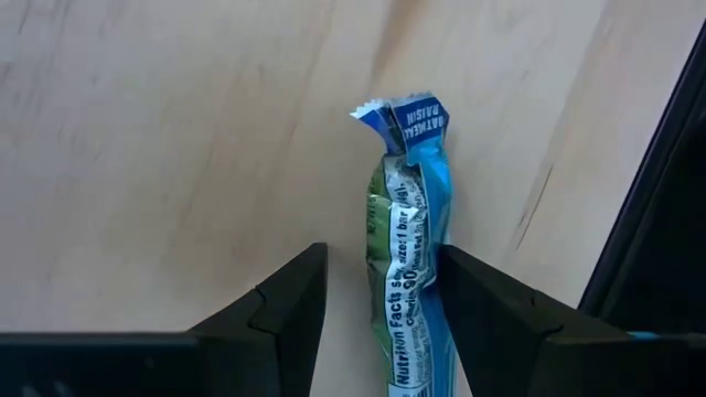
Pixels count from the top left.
Would the jaws have to travel up or down in the wrist-cam image to be aimed directly at the blue-and-green wrapped granola bar near [407, 231]?
A. up
B. down
=> A
Tell me the sideways offset of the blue-and-green wrapped granola bar near [407, 231] relative to the end effector. (in m)
=> 0.003 metres to the right
